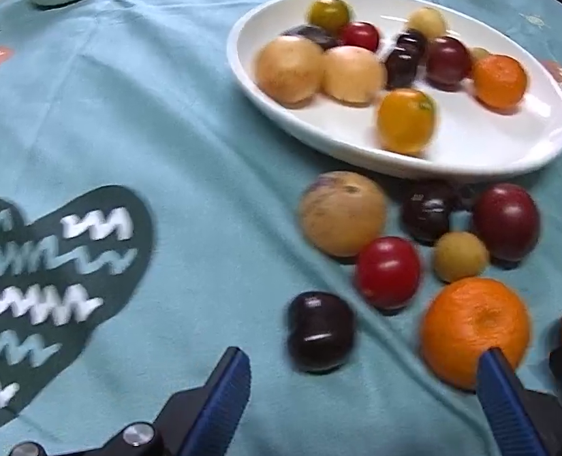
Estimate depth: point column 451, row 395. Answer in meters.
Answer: 0.157 m
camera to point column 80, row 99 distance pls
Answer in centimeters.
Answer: 28.5 cm
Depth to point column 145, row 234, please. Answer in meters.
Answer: 0.209 m
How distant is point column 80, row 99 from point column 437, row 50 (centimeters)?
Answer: 27.2 cm
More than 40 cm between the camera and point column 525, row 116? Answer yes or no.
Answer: no
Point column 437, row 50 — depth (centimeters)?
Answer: 27.8 cm
